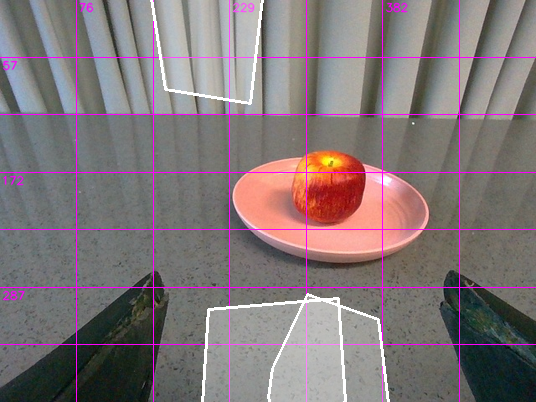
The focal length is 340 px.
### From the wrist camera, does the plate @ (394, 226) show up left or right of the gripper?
Hmm, right.

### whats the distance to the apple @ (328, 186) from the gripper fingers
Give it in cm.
Approximately 20.6 cm.

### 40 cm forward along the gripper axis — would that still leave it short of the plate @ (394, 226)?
no

